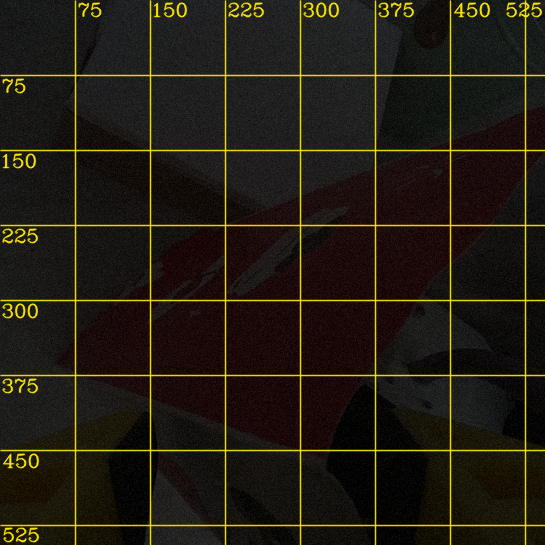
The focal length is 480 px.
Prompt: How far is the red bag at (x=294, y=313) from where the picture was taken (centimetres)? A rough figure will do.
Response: 10

